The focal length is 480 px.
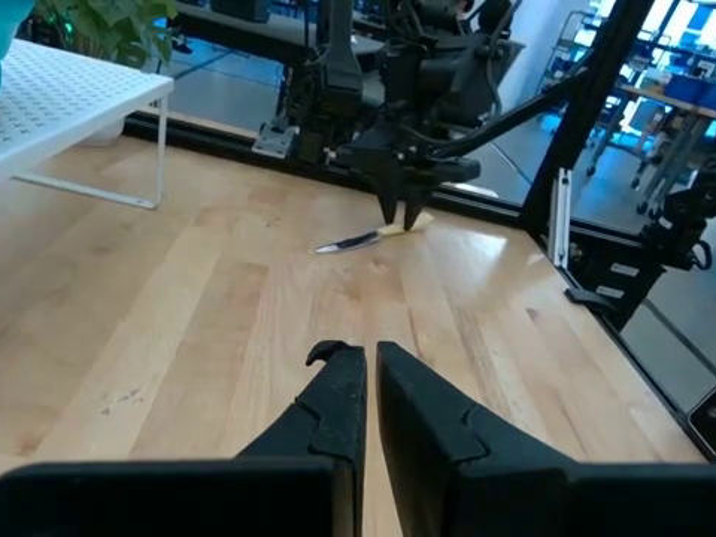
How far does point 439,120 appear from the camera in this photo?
0.52m

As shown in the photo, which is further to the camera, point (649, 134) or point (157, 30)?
point (649, 134)

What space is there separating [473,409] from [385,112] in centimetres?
52.4

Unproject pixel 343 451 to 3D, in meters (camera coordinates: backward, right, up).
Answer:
(-0.060, -0.002, -0.023)

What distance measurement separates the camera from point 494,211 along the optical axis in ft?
2.52

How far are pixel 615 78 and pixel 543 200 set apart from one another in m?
0.18

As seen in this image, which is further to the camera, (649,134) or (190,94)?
(649,134)

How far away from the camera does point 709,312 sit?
3.07 meters

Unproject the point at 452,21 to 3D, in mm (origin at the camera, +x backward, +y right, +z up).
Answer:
(-537, 102, 270)

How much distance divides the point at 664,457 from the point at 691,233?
1.776ft

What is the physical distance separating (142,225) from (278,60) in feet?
2.48

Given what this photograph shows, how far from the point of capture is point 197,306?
384mm

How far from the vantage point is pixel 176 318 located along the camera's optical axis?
0.37 m

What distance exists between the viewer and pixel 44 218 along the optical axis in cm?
43.3

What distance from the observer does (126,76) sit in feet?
1.37

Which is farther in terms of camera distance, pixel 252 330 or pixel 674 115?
pixel 674 115

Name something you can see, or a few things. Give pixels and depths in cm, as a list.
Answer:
- knife (358,240): 57.1 cm

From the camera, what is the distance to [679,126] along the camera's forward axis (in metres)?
4.08
